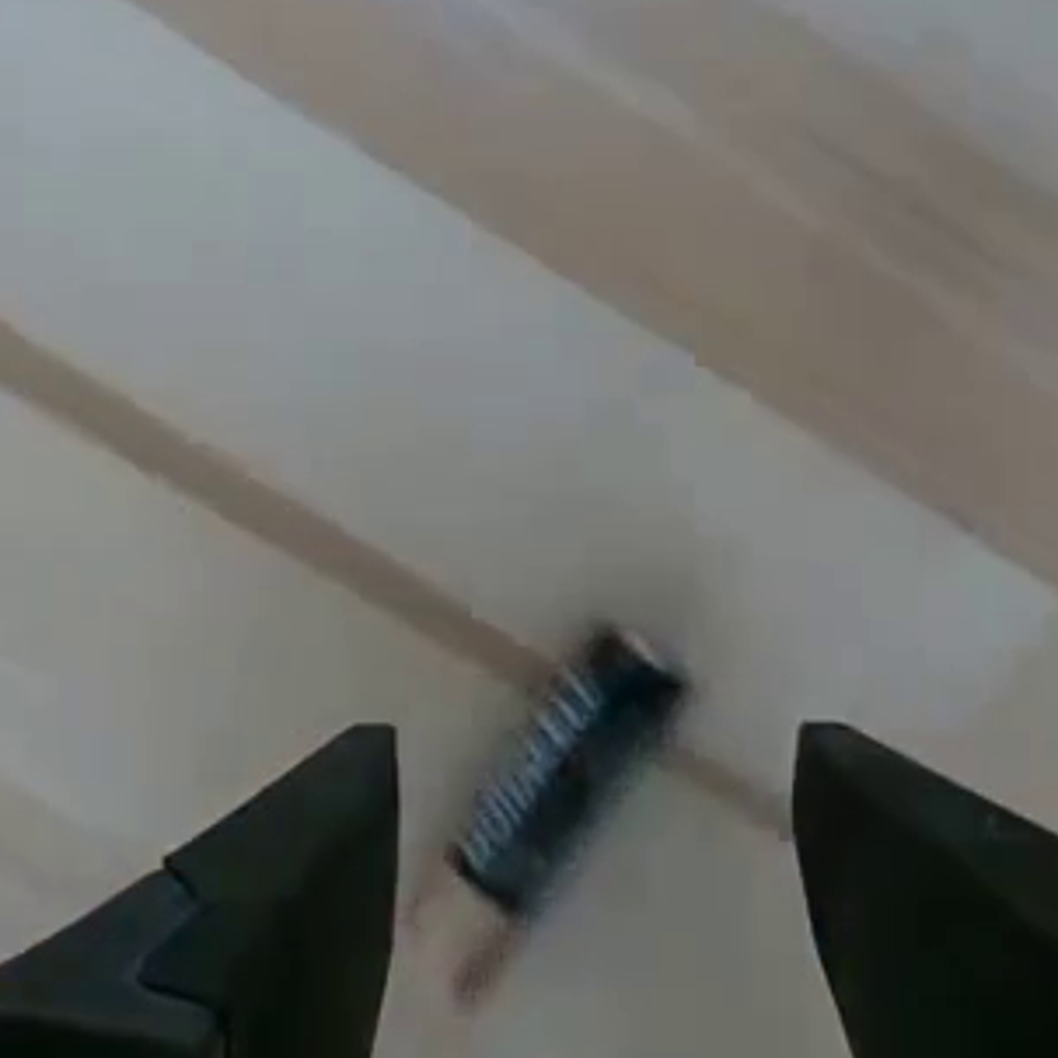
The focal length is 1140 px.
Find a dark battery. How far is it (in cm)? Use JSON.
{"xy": [598, 728], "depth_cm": 13.0}
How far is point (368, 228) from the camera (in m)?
0.131
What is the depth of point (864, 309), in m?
0.129
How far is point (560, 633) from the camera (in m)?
0.140
